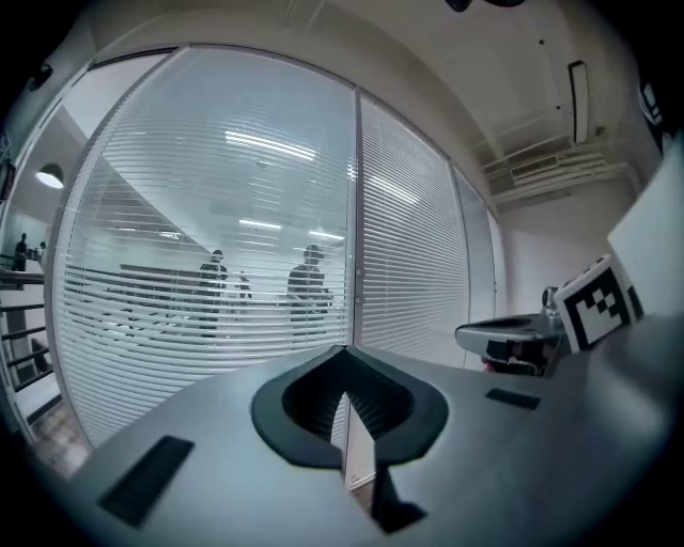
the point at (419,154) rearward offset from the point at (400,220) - 22.5 cm.
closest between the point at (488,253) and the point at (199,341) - The point at (199,341).
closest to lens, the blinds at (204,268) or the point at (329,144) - The blinds at (204,268).
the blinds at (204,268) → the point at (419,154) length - 138.6 cm.
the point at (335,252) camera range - 54.1 cm.
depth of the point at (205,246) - 34.8 cm.
